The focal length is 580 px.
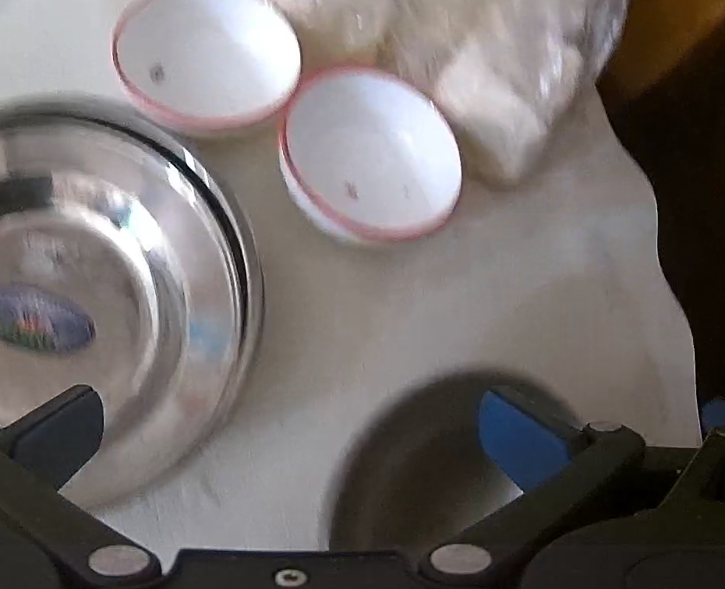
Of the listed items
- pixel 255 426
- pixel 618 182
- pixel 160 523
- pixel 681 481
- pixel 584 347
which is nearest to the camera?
pixel 681 481

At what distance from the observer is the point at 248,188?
269 millimetres

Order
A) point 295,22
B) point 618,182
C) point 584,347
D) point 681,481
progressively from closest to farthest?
point 681,481 < point 295,22 < point 584,347 < point 618,182

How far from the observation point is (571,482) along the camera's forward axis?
3.09 inches

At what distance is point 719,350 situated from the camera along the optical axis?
50.9cm

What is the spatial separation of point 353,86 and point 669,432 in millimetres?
283

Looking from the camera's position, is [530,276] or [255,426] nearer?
[255,426]

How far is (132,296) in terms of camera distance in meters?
0.23

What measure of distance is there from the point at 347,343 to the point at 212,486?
3.49 inches

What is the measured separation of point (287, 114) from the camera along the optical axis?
9.84 inches

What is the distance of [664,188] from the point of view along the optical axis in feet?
1.56

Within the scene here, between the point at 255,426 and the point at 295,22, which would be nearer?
the point at 255,426

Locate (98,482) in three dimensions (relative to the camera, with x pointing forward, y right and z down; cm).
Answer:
(18.6, -9.3, 7.0)

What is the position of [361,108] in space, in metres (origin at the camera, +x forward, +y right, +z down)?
(0.290, 0.001, -0.096)

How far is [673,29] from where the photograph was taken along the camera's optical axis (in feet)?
1.08

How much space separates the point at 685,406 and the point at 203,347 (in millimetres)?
306

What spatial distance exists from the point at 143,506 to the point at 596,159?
0.34 meters

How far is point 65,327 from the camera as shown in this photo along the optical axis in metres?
0.21

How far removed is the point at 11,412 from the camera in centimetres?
19.4

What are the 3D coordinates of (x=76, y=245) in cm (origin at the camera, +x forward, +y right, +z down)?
(22.2, -12.0, -1.9)

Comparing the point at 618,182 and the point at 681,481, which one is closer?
the point at 681,481

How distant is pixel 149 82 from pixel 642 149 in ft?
1.23

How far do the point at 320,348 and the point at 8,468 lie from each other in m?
0.19
